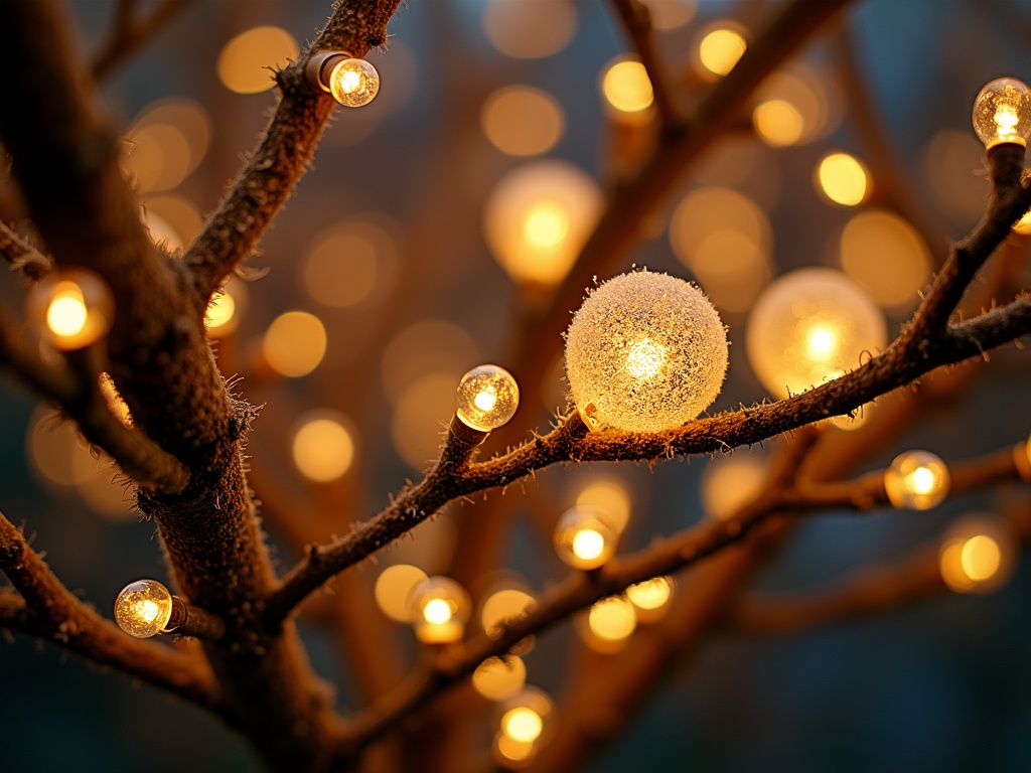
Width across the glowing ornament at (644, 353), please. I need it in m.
0.039 m.
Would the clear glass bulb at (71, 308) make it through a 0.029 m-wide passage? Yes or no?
Yes.
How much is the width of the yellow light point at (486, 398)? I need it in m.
0.016 m.
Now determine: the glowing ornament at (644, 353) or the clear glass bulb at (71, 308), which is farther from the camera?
The glowing ornament.
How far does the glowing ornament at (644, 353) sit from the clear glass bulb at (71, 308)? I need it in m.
0.130 m.
